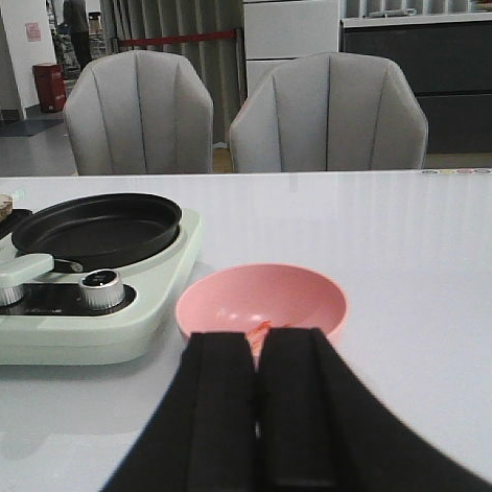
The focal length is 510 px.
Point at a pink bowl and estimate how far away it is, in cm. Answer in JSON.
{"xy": [239, 298], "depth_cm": 44.3}
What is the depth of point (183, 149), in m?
1.784
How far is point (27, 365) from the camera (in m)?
0.432
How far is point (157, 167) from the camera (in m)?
1.849
